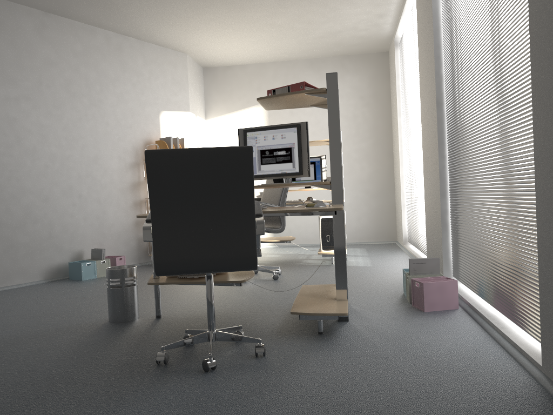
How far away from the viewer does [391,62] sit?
23.4 ft

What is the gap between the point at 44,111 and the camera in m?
5.28

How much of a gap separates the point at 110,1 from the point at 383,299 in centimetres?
417

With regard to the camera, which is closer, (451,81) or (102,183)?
(451,81)

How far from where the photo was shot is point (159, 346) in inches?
106

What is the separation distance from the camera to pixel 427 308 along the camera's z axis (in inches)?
125

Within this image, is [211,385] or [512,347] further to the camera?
[512,347]

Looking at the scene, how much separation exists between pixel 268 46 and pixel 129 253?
11.5 feet

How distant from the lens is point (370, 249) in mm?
6828

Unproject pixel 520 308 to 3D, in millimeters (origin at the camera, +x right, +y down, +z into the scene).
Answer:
(1219, 504, 2395)

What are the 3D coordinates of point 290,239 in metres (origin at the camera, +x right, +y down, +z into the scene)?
(0.18, 0.39, 5.94)

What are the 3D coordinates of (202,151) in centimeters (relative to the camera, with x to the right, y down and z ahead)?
(-33, -25, 216)

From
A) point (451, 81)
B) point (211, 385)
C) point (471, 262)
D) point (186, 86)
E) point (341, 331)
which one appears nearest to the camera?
point (211, 385)

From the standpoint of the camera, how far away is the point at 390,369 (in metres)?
2.17

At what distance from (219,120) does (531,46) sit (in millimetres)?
6304

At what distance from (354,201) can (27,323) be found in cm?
526

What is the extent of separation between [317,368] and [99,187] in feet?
14.5

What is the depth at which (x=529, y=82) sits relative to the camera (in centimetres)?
216

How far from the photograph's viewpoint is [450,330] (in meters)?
2.72

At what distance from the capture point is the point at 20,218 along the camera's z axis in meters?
5.04

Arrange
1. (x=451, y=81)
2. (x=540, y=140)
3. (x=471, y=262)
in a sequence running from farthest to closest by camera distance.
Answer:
(x=451, y=81), (x=471, y=262), (x=540, y=140)

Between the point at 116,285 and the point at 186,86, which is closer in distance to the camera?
the point at 116,285

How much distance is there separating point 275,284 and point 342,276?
1503 millimetres
